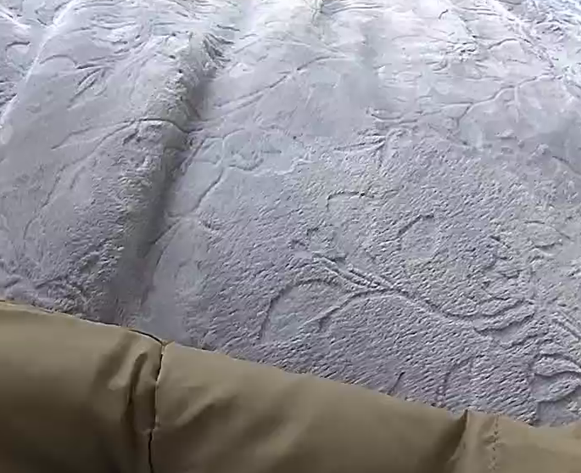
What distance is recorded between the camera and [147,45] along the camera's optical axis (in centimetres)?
33.9

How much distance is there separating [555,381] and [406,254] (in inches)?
3.80

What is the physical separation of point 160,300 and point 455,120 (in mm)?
227

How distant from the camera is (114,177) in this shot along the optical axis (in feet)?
0.844

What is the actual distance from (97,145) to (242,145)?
0.078 meters

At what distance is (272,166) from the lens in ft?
0.935

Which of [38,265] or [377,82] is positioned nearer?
[38,265]

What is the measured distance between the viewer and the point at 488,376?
0.221m

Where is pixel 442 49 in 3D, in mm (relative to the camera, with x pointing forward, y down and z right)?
(372, -146, 112)

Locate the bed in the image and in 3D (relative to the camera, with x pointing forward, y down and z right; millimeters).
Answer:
(411,166), at (302, -43, 69)

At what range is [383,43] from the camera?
1.212ft

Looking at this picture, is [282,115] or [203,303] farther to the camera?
[282,115]

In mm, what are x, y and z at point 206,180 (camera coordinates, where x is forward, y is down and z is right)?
(269, -30, -42)

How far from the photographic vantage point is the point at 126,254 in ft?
0.749

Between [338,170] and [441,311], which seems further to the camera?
[338,170]

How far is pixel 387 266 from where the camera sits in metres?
0.249

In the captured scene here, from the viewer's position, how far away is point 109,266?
222 mm
